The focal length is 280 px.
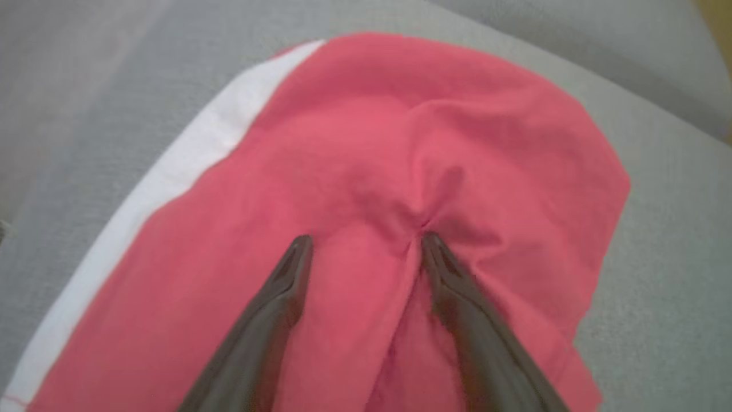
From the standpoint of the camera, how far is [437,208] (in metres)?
0.100

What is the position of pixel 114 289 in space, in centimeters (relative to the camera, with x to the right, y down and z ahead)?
(-8.8, 2.5, 9.3)

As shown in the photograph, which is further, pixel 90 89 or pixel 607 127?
pixel 607 127

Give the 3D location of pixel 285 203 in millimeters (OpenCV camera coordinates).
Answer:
(-31, -5, 107)

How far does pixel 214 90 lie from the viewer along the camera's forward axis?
0.145 metres

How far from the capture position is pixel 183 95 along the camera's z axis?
142mm

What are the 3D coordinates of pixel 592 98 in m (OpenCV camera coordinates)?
(0.188, -0.100, 0.226)

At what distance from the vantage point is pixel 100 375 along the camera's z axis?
0.259 ft

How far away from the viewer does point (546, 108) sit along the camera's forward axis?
0.112 metres

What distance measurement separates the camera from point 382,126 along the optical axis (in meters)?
0.111

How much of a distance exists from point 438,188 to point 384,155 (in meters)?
0.023

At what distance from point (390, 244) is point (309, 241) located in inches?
1.16

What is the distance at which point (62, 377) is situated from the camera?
80 millimetres

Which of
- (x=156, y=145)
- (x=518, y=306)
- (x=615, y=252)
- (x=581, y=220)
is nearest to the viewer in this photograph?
(x=518, y=306)

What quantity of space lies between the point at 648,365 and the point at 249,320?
0.665ft

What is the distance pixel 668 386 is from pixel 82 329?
0.270 meters

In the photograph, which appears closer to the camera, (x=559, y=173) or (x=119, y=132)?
(x=559, y=173)

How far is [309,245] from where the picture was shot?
0.095 m

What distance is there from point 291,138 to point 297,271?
6.0 centimetres

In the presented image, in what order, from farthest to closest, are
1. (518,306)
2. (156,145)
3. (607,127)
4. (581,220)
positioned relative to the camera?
(607,127)
(156,145)
(581,220)
(518,306)

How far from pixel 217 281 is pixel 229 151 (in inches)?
2.34

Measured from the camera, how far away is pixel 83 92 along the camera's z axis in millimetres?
141
